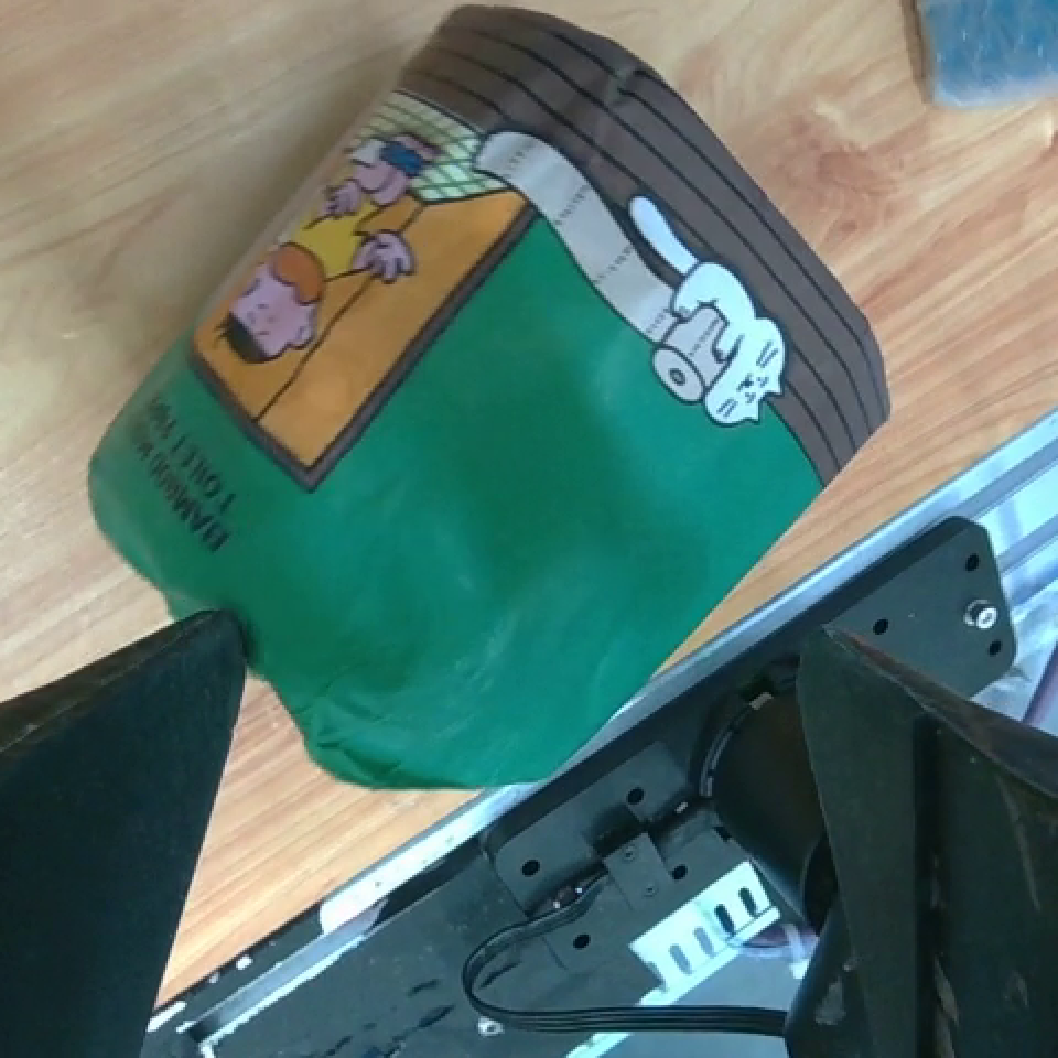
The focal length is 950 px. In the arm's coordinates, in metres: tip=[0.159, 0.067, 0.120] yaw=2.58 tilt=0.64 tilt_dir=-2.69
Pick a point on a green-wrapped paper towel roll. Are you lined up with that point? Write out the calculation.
Green-wrapped paper towel roll: pixel (514, 395)
Going straight down, the gripper lands at: (514, 633)
Gap right in the picture ≈ 0.003 m
Gap up in the picture ≈ 0.038 m
Picture right, in the arm's axes = (cos(yaw), sin(yaw)) = (cos(2.58), sin(2.58)) = (-0.846, 0.533)
Picture up, in the arm's axes = (-sin(yaw), cos(yaw)) = (-0.533, -0.846)
Move = gap right × picture right + gap up × picture up = 0.003 × (-0.846, 0.533) + 0.038 × (-0.533, -0.846) = (-0.023, -0.031) m
Goal = tip + move = (0.159, 0.067) + (-0.023, -0.031) = (0.136, 0.036) m
Length of the move = √((-0.023)² + (-0.031)²) = 0.039 m
Lined up (within 0.02 m)? 0.039 ≥ 0.02, so no
